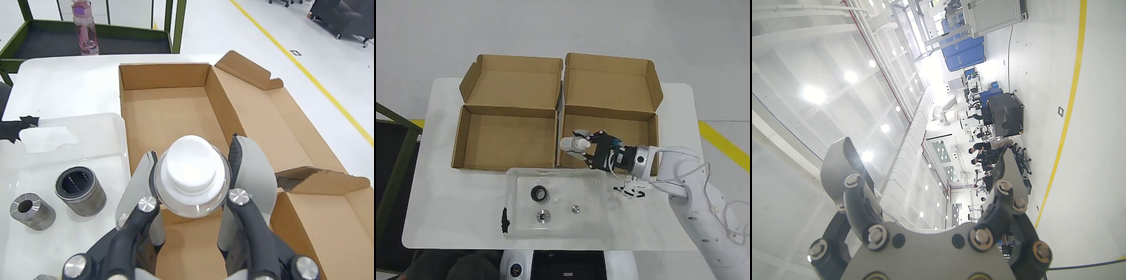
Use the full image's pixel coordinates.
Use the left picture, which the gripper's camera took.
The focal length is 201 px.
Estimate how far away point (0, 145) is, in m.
0.28
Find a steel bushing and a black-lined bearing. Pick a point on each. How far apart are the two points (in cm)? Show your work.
Steel bushing: pixel (31, 212), depth ≈ 25.4 cm
Black-lined bearing: pixel (80, 194), depth ≈ 25.9 cm
Gap in the image plane ≈ 6.9 cm
Depth gap = 25.9 - 25.4 = 0.5 cm
Total distance = sqrt(gap in the image plane^2 + depth gap^2) = sqrt(6.9^2 + 0.5^2) = 6.9 cm
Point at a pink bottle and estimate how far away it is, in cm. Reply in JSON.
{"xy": [84, 27], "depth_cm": 74.6}
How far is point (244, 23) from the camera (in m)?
2.42
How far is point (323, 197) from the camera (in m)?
0.36
